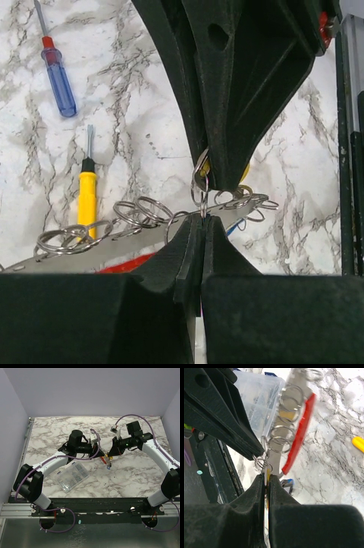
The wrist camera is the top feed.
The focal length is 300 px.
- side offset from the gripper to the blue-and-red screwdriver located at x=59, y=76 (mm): 188 to the left
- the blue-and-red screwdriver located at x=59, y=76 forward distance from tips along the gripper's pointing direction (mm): 255
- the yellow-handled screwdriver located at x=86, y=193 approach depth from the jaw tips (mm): 114
